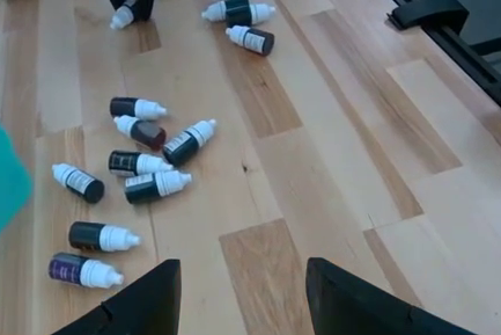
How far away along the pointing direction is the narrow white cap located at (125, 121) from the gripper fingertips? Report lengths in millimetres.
215
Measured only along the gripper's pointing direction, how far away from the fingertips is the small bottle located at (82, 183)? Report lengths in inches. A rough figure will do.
7
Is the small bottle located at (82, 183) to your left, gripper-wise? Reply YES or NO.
YES
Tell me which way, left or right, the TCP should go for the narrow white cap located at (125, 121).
left
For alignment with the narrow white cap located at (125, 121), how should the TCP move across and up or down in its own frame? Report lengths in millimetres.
left by 81; up by 21
